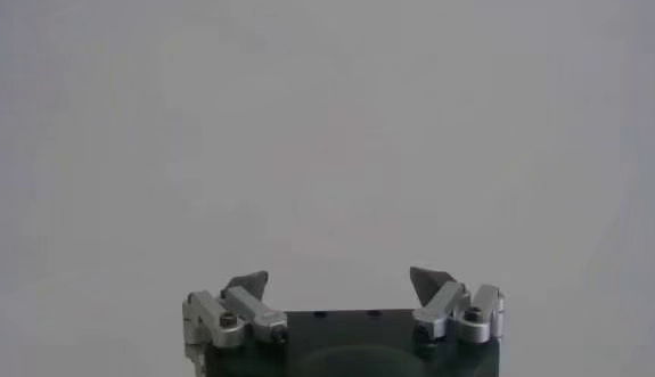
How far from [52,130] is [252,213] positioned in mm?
383

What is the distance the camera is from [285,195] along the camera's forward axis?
0.436 m

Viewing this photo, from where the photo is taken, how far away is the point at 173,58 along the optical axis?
558 millimetres

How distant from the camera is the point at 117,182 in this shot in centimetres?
50.3

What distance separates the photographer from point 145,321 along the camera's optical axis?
1.381 ft

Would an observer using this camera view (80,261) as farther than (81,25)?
No

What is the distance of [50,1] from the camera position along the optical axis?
2.292 ft

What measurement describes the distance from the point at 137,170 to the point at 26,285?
206mm

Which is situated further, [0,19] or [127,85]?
[0,19]

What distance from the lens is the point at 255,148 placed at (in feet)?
1.522

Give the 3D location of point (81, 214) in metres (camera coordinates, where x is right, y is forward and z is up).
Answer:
(-0.330, 0.502, -0.035)

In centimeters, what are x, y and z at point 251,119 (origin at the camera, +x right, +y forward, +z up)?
(-9.7, 48.1, 8.8)

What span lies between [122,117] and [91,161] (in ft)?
0.245

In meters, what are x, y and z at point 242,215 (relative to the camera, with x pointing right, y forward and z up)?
(-0.099, 0.437, -0.032)

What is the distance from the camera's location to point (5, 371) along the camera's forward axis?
45.0 cm

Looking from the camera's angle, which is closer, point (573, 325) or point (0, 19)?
point (573, 325)

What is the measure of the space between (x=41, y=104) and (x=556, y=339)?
0.783 m

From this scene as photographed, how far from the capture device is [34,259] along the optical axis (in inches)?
19.59

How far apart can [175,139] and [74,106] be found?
217mm

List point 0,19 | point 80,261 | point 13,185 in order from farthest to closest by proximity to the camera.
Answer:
1. point 0,19
2. point 13,185
3. point 80,261

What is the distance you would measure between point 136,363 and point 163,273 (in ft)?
0.326

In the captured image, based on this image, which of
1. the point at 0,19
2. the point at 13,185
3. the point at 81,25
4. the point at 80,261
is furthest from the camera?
the point at 0,19

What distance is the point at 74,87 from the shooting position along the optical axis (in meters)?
0.598
